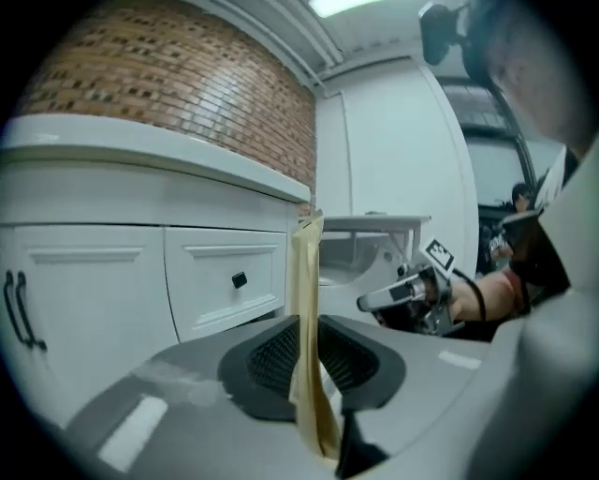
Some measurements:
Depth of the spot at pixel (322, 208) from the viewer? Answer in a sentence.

The spot at pixel (322, 208) sits 50.4 in from the camera.

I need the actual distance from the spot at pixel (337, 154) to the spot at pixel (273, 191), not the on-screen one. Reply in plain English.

Straight-line distance, the spot at pixel (337, 154) to the spot at pixel (273, 191): 45.4 in.

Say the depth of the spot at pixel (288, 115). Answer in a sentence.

The spot at pixel (288, 115) has a depth from the camera of 38.2 in.

